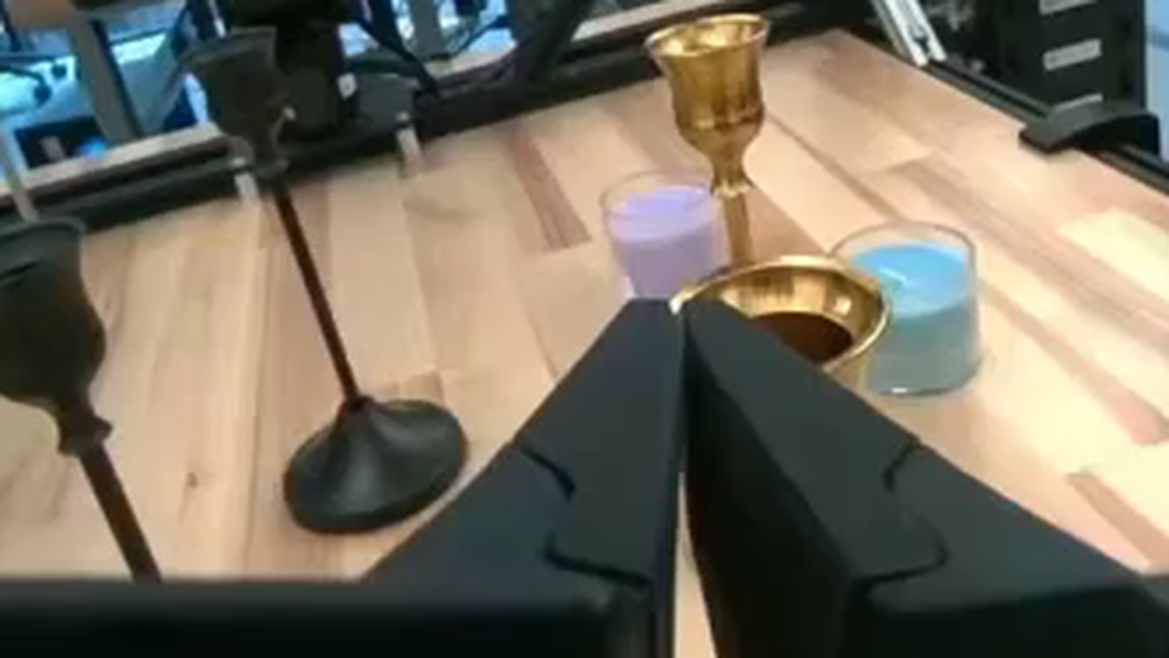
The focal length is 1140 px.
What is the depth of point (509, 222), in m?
0.613
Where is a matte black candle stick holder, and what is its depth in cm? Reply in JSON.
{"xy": [5, 288], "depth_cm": 21.1}
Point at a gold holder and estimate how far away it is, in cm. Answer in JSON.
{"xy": [705, 50], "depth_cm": 30.2}
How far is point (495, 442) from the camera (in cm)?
42.9
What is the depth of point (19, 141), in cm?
256.5
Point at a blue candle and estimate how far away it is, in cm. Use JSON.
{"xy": [925, 358], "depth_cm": 39.1}
